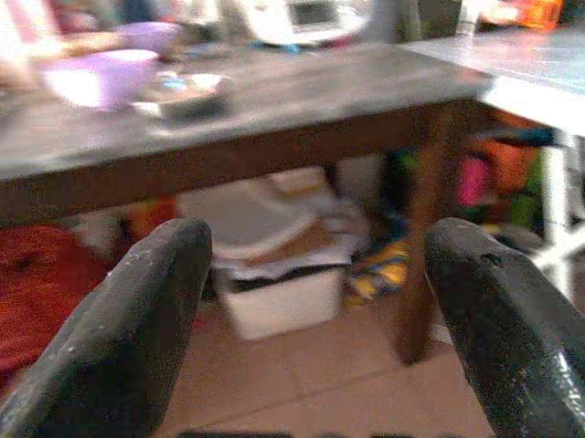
<question>Find the real distance, not the image one, between pixel 517,108 and pixel 410,107. (Unit: millimetres)</question>
<answer>139</answer>
<question>Can you tell how far pixel 346,275 is from the camera? (Unit: millimetres)</question>
<answer>1033</answer>
<question>Given pixel 553,198 and pixel 410,107, return the one farther from the camera.</question>
<answer>pixel 553,198</answer>
<question>I want to know how far pixel 517,108 is from the camera. (Unit: millimetres)</question>
<answer>483</answer>
<question>pixel 364,395 further from lens than pixel 269,89
Return a boolean.</question>
<answer>True</answer>
<question>Let me know the depth of pixel 261,45. (Unit: millimetres)</question>
<answer>845</answer>
